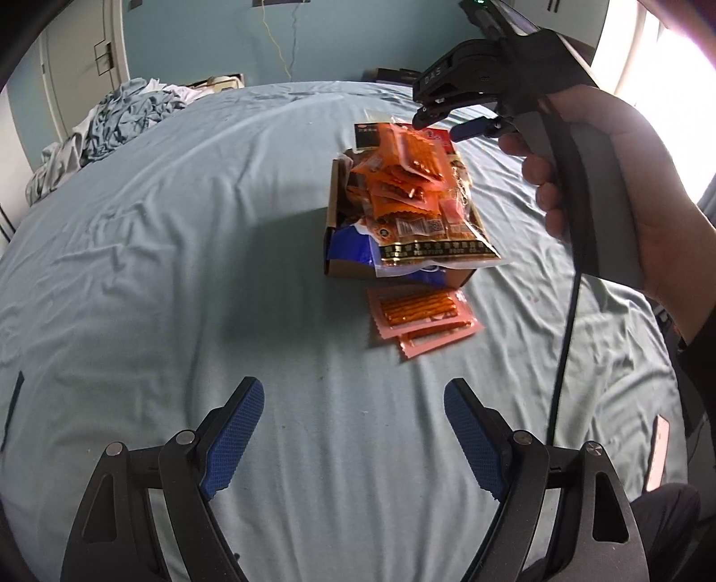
Tell me the distance between the camera and the spot at 391,502. Use centimeters. A rough figure will do. Leave out the unit.
=> 20
What's the camera's distance to the spot at 134,194 in centimeters? A rough figure will do. Leave out the unit.
=> 37
How far does the camera sit from the spot at 281,164 in centimeters? A rough figure will do. Leave out the unit.
=> 43
Looking at this photo, what's the depth of the spot at 131,302 in centimeters? A rough figure will do. Leave out the unit.
=> 27
Camera-to-spot at 334,136 range in centimeters? A rough figure will do. Leave out the unit.
=> 51
